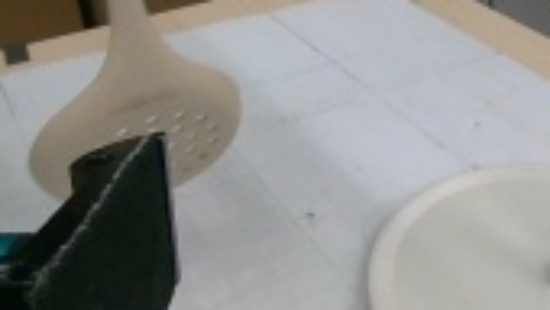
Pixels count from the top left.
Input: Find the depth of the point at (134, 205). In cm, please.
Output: 9.2
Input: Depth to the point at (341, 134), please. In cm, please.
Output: 51.6
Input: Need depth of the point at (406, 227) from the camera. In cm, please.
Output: 40.3
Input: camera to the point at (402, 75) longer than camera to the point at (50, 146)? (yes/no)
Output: Yes.
